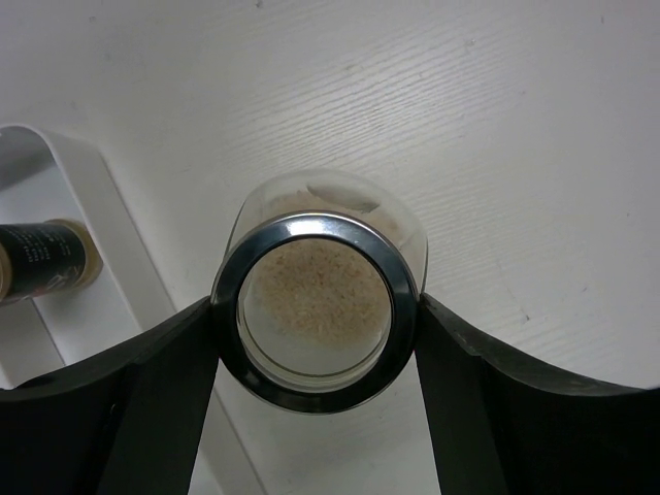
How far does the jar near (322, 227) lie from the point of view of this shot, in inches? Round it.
5
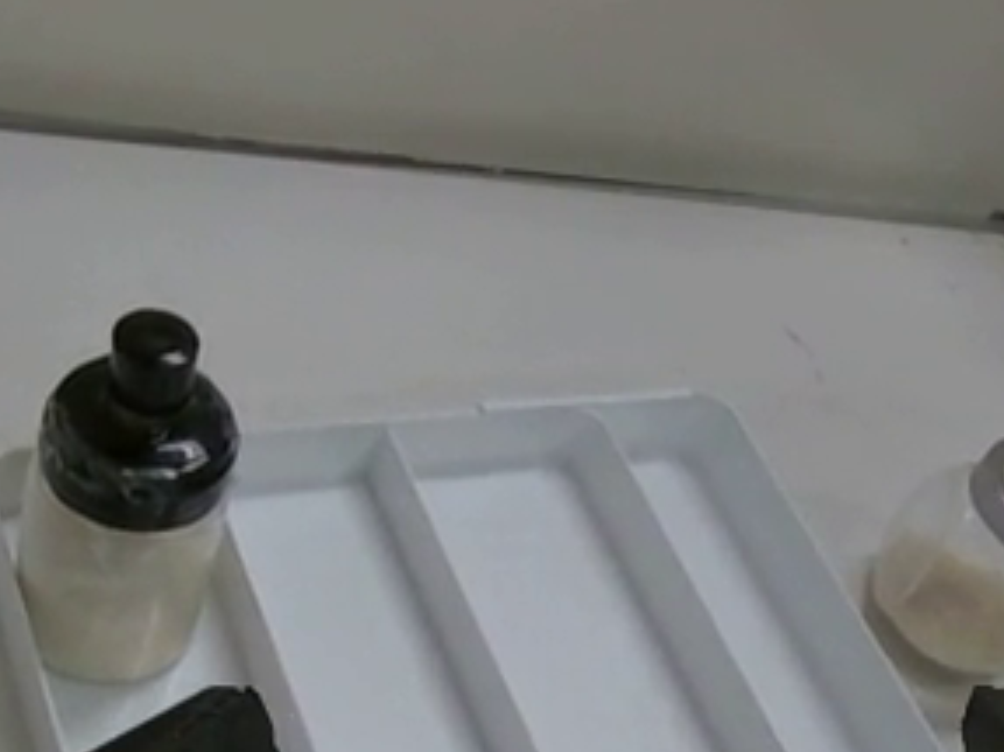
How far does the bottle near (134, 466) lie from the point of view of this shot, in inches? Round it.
16
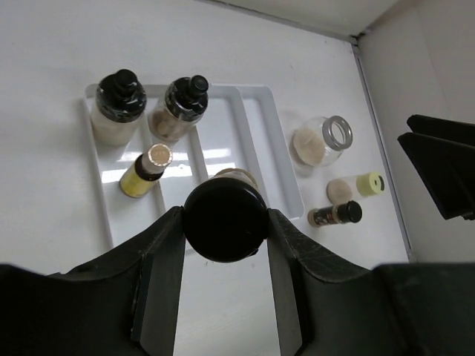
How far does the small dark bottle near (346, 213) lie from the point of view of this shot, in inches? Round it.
21
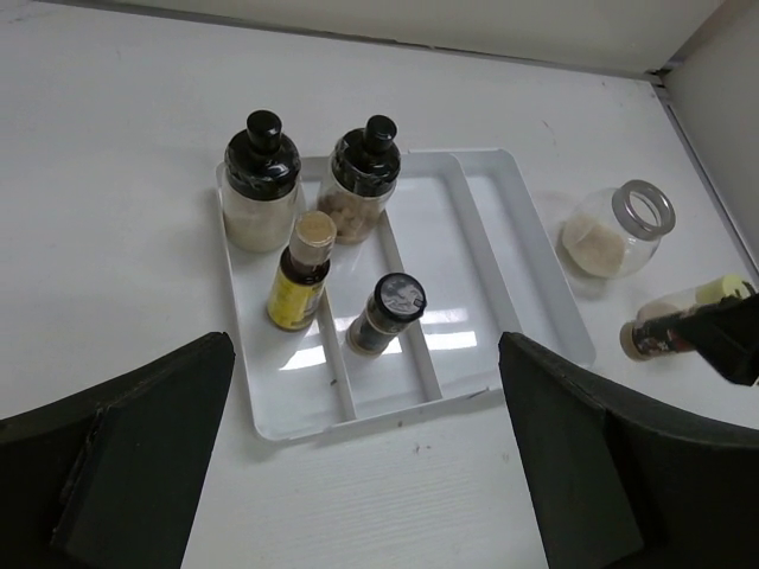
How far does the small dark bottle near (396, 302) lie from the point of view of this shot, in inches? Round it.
14
